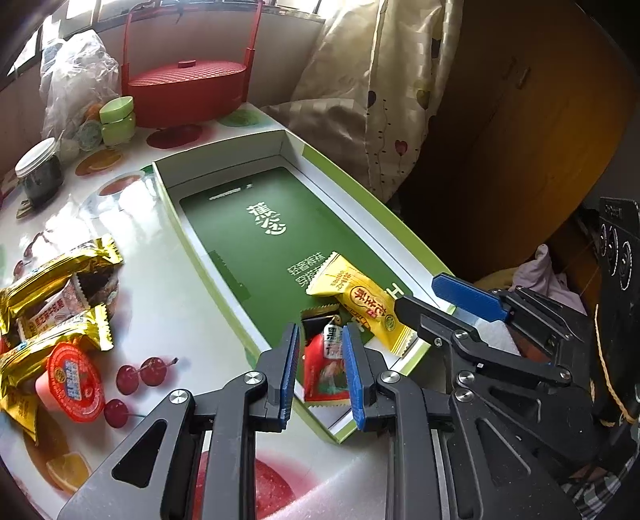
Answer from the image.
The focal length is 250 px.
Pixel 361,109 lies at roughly 49.2 cm from the camera.
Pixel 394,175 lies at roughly 56.1 cm from the camera.
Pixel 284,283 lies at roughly 17.3 cm from the camera.
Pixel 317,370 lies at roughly 12.4 cm from the camera.
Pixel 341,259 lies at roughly 18.1 cm from the camera.
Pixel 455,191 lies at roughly 74.8 cm from the camera.
